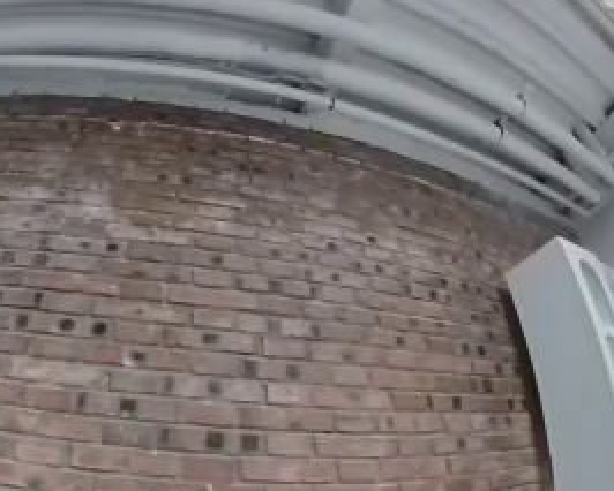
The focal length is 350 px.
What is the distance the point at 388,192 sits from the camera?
1.469m

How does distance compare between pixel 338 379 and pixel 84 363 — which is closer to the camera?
pixel 84 363

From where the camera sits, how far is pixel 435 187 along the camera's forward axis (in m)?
1.662

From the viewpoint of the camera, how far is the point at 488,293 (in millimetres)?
1379

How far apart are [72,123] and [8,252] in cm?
60.4

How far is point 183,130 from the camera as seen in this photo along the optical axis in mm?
1226

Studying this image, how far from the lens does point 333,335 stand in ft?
3.103

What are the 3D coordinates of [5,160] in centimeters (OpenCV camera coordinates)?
(-91.7, -33.6, 84.1)

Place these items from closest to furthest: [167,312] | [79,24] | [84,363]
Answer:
[84,363] < [167,312] < [79,24]

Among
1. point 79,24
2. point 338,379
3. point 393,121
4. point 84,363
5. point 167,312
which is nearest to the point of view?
point 84,363

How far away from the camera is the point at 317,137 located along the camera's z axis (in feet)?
4.988

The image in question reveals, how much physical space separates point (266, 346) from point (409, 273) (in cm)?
60.7

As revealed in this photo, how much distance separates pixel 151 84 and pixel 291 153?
641 millimetres

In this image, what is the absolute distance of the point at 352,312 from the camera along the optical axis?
3.343ft

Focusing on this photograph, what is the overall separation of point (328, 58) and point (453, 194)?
2.647ft

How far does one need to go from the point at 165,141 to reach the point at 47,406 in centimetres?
95.1

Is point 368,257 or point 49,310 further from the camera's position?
point 368,257

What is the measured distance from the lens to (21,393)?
0.503 metres

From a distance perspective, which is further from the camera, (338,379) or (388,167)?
(388,167)

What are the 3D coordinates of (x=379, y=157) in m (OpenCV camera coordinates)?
(0.320, -0.377, 1.613)

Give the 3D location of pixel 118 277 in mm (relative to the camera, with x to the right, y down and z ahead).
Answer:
(-458, 68, 772)

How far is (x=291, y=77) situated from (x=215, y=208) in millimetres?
690

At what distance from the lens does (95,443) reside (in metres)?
0.524
